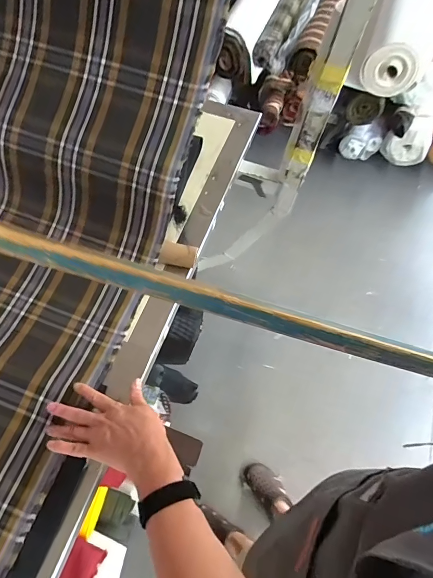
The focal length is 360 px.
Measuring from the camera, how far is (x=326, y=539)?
0.430 meters

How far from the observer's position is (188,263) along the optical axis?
65.3 cm

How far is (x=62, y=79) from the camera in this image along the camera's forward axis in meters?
0.604

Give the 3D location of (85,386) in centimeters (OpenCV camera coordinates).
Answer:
(-19.9, 14.7, 51.5)

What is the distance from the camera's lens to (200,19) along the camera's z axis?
571mm

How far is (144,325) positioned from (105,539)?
22.24 inches

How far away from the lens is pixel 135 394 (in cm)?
50.5

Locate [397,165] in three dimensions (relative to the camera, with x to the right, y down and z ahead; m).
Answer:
(0.881, -0.596, 1.948)

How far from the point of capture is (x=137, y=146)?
594 mm

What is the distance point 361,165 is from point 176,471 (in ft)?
6.227

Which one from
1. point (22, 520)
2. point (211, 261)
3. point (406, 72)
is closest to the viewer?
point (22, 520)

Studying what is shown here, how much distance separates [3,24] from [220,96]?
1.323m

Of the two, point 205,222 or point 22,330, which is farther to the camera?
point 205,222

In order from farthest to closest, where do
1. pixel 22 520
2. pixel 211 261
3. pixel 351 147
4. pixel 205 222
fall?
pixel 351 147, pixel 211 261, pixel 205 222, pixel 22 520

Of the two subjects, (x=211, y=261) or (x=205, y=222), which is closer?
(x=205, y=222)

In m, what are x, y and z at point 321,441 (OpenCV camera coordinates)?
(0.359, 0.538, 1.263)

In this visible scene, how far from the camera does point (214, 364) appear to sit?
1.364 metres

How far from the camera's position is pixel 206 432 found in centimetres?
128.5

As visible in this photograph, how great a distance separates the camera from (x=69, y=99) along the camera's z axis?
603mm

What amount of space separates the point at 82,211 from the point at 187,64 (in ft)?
0.946

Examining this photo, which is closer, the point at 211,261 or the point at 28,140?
the point at 28,140

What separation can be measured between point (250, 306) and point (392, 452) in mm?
1100

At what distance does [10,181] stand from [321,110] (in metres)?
0.566
